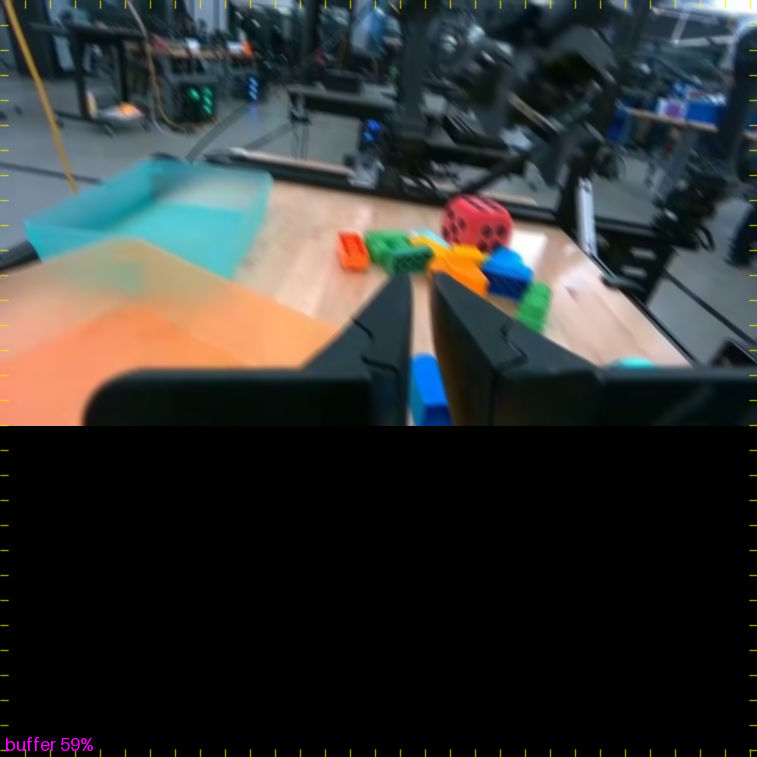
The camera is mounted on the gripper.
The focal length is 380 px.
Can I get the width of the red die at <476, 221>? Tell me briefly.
The width of the red die at <476, 221> is 4.2 inches.
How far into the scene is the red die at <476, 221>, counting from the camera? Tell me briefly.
The red die at <476, 221> sits 21.3 inches from the camera.
